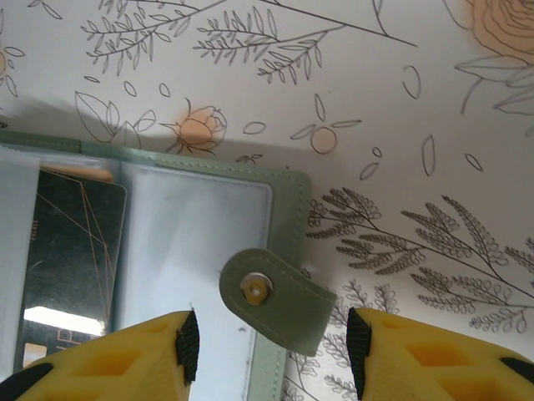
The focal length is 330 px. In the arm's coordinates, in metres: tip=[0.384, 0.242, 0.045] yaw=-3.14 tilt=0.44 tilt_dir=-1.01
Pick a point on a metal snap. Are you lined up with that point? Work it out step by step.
Metal snap: pixel (256, 286)
Going straight down, the gripper lands at: (281, 310)
Offset right in the picture ≈ -0.008 m
Offset up in the picture ≈ 0.008 m
Picture right, in the arm's axes = (cos(yaw), sin(yaw)) = (cos(-3.14), sin(-3.14)) = (-1.000, -0.002)
Picture up, in the arm's axes = (-sin(yaw), cos(yaw)) = (0.002, -1.000)
Move = offset right × picture right + offset up × picture up = -0.008 × (-1.000, -0.002) + 0.008 × (0.002, -1.000) = (0.008, -0.008) m
Goal = tip + move = (0.384, 0.242) + (0.008, -0.008) = (0.392, 0.234) m
Distance to move = √(0.008² + (-0.008)²) = 0.011 m
Lined up (within 0.02 m)? 0.011 < 0.02, so yes
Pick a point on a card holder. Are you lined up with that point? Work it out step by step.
Card holder: pixel (197, 212)
Going straight down, the gripper lands at: (281, 310)
Offset right in the picture ≈ -0.034 m
Offset up in the picture ≈ 0.030 m
Picture right, in the arm's axes = (cos(yaw), sin(yaw)) = (cos(-3.14), sin(-3.14)) = (-1.000, -0.002)
Picture up, in the arm's axes = (-sin(yaw), cos(yaw)) = (0.002, -1.000)
Move = offset right × picture right + offset up × picture up = -0.034 × (-1.000, -0.002) + 0.030 × (0.002, -1.000) = (0.034, -0.030) m
Goal = tip + move = (0.384, 0.242) + (0.034, -0.030) = (0.418, 0.212) m
Distance to move = √(0.034² + (-0.030)²) = 0.045 m
Lined up (within 0.02 m)? 0.045 ≥ 0.02, so no
